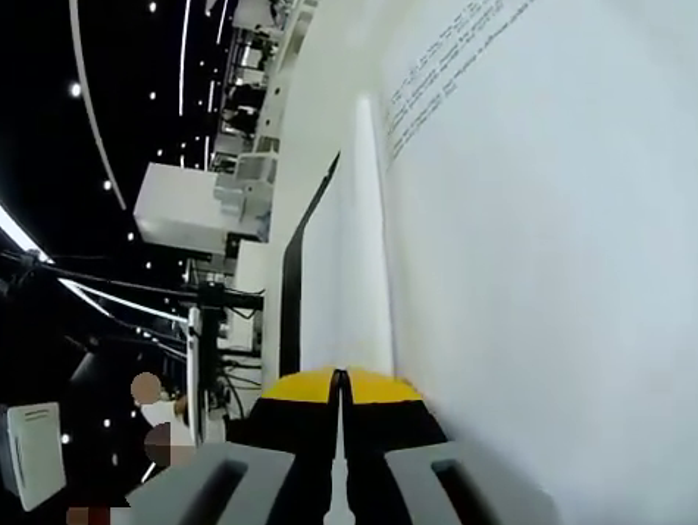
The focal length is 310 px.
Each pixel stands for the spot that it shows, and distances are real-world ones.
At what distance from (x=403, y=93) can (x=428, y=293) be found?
89 millimetres

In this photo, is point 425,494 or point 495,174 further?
point 495,174

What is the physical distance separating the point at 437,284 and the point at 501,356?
0.108 feet

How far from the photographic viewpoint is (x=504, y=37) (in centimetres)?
6.7

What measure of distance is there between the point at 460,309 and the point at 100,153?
4005mm

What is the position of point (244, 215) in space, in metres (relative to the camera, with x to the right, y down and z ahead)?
(-1.398, -0.620, 3.960)

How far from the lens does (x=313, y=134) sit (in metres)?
0.35

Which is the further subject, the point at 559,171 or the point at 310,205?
the point at 310,205

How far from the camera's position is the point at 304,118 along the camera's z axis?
1.470 feet

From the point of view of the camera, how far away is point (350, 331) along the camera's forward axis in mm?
158

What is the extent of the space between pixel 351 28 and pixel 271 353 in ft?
1.45

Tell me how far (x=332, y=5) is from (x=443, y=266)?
1.798 ft

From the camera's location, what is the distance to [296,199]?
15.73 inches

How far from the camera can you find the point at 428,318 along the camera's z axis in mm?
95

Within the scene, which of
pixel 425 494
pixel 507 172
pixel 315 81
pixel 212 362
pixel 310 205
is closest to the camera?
pixel 425 494

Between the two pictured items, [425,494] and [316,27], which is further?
[316,27]

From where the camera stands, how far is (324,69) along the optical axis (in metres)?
0.37

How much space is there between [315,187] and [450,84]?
23.1cm

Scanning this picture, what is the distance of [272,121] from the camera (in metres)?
2.46

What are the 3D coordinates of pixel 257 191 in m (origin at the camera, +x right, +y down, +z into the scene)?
(-1.066, -0.820, 3.455)

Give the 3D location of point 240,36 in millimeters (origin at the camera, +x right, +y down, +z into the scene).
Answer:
(-1878, -3943, 4119)

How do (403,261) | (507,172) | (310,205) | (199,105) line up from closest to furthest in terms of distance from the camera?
(507,172) < (403,261) < (310,205) < (199,105)

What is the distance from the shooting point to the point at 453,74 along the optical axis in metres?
0.09
